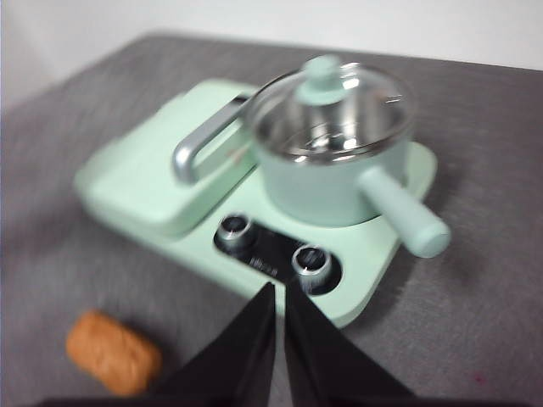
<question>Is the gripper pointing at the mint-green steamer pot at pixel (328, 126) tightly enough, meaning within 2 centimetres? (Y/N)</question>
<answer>N.</answer>
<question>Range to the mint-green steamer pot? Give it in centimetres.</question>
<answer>Looks like 36.0 centimetres.</answer>
